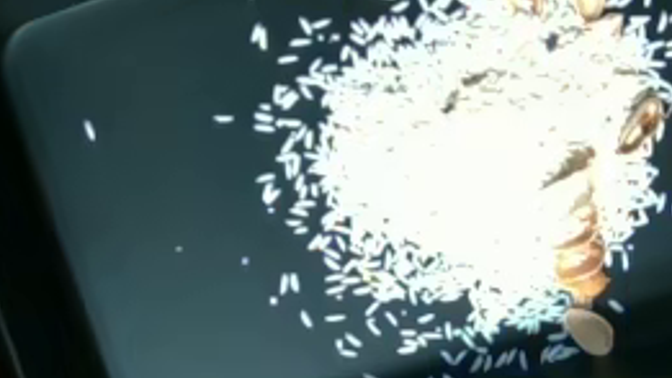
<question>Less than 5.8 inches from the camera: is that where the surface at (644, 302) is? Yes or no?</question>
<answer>No</answer>
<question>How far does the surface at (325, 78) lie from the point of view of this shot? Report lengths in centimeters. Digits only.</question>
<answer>29</answer>
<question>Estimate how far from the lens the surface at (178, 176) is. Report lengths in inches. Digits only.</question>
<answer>12</answer>
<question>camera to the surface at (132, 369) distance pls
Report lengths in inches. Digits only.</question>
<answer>12</answer>
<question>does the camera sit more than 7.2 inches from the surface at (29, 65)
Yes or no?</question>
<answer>Yes</answer>
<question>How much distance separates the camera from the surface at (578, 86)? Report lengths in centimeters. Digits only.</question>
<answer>28</answer>
